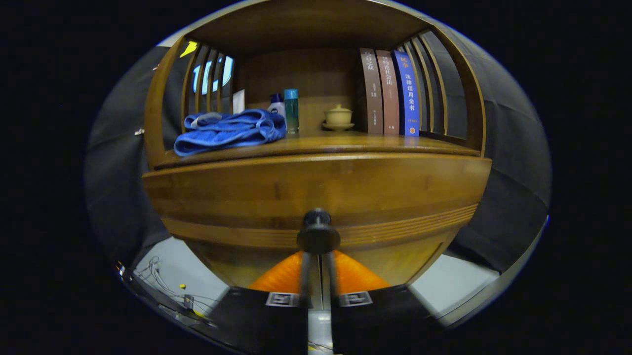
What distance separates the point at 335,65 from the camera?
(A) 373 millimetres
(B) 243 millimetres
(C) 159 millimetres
A
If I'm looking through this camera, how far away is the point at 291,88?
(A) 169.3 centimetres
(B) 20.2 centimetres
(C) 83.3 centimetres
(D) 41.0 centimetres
D
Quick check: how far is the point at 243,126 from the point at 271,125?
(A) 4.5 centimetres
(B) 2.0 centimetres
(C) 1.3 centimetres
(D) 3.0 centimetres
A
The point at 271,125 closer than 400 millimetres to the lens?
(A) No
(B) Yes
B
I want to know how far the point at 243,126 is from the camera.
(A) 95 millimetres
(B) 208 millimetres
B
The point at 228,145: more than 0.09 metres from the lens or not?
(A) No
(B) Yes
B
